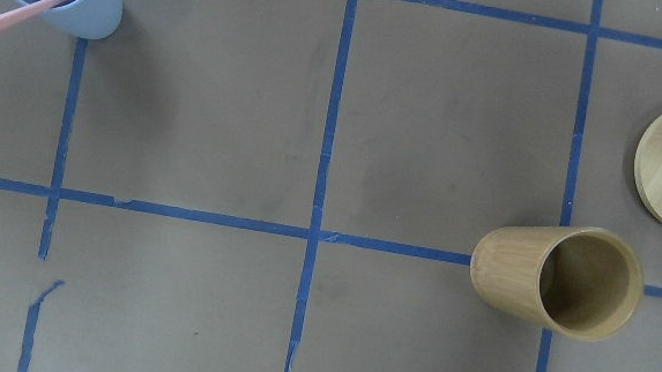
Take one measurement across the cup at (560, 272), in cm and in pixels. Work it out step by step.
Physical span ≈ 14.0 cm
Edge pixels: (480, 241), (638, 303)
Apparent span = √((638 - 480)² + (303 - 241)²) = 170 px
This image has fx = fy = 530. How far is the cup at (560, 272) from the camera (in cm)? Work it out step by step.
Depth = focal length · physical span / apparent span = 530 · 14.0 / 170 = 43.6 cm
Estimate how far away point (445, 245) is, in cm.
51.1
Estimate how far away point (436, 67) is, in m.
0.512
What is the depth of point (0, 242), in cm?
49.8
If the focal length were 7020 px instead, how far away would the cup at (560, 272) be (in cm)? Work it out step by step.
Depth = focal length · physical span / apparent span = 7020 · 14.0 / 170 = 578.1 cm
